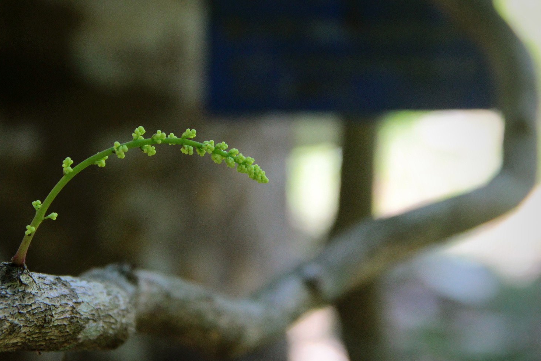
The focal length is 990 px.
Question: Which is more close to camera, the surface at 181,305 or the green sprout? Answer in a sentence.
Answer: Comparing the surface at 181,305 with the green sprout, the nearer to the camera is the green sprout.

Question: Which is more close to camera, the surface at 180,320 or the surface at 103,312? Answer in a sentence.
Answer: Comparing the surface at 180,320 with the surface at 103,312, the nearer to the camera is the surface at 103,312.

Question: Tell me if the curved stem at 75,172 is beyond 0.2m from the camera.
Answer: Yes

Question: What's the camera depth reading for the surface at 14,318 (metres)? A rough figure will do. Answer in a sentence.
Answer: Seen from the camera, the surface at 14,318 lies at a depth of 0.26m.

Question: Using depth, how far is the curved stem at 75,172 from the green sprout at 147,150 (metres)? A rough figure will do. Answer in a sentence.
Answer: The curved stem at 75,172 and the green sprout at 147,150 are 0.02m apart.

